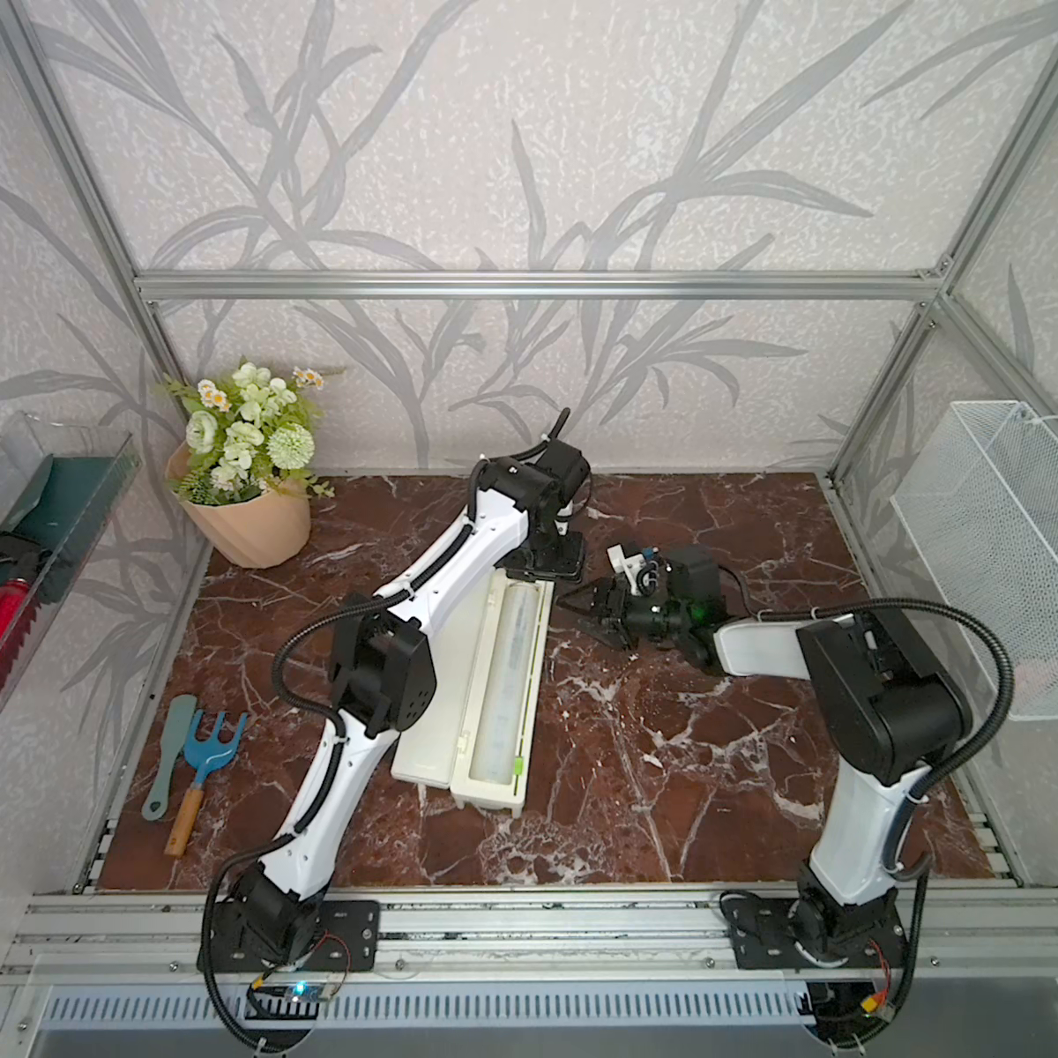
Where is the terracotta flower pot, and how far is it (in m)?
(279, 522), 0.965 m
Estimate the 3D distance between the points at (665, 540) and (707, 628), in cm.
38.4
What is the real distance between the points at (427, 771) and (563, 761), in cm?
19.8
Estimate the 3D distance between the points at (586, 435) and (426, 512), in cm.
33.3
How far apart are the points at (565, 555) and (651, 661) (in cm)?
26.2
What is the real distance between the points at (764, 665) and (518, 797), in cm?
33.1
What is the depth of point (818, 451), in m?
1.242
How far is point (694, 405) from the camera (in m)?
1.166
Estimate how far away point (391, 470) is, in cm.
126.9
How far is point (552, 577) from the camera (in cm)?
84.7
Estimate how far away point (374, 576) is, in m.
1.090
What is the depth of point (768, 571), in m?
1.093
